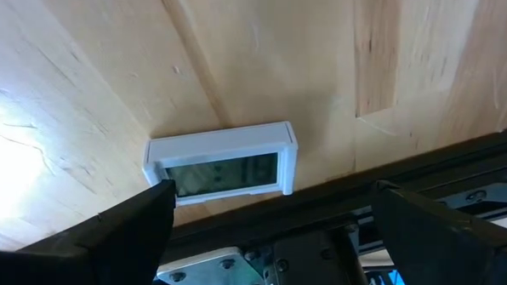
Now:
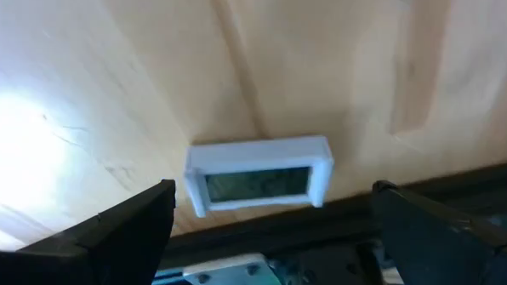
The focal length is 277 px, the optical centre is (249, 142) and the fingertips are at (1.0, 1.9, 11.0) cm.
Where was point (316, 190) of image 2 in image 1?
[285, 177]
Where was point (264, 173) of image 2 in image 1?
[228, 163]
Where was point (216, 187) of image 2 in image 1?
[180, 181]
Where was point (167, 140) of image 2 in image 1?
[125, 136]
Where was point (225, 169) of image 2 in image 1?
[188, 162]
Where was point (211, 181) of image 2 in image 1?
[173, 174]
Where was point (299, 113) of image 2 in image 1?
[260, 99]
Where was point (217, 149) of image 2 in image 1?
[178, 141]
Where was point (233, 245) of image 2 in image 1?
[206, 240]
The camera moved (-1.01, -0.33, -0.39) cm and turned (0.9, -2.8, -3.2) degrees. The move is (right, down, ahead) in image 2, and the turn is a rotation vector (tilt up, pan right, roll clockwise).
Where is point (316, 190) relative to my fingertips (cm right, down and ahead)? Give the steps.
Match in image 1: (285, 177)
Lens distortion: small
Without the rotation = (285, 177) rotated by (-0.9, 2.8, 3.2) degrees = (297, 184)
Disparity in x = 297 - 316 = -19 px
Pixels from centre = 297 - 249 = 48 px
Depth = (focal length × move right - pixels from centre × move ahead) / disparity = (277 × (-1.01) - 48 × (-0.39)) / (-19) = (-279.77 - (-18.72)) / (-19) = -261.05 / (-19) = 13.7 cm
Right of the camera = (x - centre x) × depth / focal length = (316 - 249) × 13.7 / 277 = 3.3 cm
Down from the camera = (y - centre y) × depth / focal length = (190 - 142) × 13.7 / 277 = 2.4 cm
Offset = (right, down, depth) - fingertips = (3.3, 2.4, 13.7) - (1.0, 1.9, 11.0) = (2.3, 0.5, 2.7) cm
Between the fingers? no
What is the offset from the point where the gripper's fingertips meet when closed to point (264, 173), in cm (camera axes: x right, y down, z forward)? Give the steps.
Match in image 1: (228, 163)
Lens distortion: small
Without the rotation = (228, 163) rotated by (-0.9, 2.8, 3.2) degrees = (240, 166)
Disparity in x = 240 - 264 = -24 px
Pixels from centre = 240 - 249 = -9 px
Depth = (focal length × move right - pixels from centre × move ahead) / disparity = (277 × (-1.01) - (-9) × (-0.39)) / (-24) = (-279.77 - 3.51) / (-24) = -283.28 / (-24) = 11.8 cm
Right of the camera = (x - centre x) × depth / focal length = (264 - 249) × 11.8 / 277 = 0.6 cm
Down from the camera = (y - centre y) × depth / focal length = (173 - 142) × 11.8 / 277 = 1.3 cm
Offset = (right, down, depth) - fingertips = (0.6, 1.3, 11.8) - (1.0, 1.9, 11.0) = (-0.4, -0.6, 0.8) cm
Between the fingers? maybe
